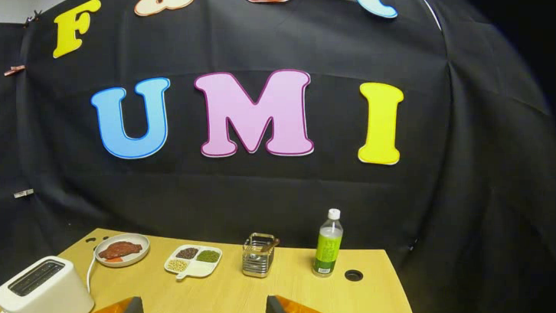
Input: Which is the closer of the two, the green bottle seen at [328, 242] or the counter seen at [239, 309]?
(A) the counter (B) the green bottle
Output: (A) the counter
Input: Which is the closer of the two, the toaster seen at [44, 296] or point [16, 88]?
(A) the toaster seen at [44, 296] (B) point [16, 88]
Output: (A) the toaster seen at [44, 296]
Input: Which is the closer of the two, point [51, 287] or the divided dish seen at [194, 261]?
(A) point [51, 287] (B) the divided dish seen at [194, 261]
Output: (A) point [51, 287]
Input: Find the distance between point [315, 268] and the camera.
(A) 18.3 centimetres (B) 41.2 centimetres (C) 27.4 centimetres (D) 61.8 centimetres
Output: (D) 61.8 centimetres
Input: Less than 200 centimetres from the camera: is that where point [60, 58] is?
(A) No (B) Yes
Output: (B) Yes
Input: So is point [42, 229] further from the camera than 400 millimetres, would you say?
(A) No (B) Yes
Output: (B) Yes
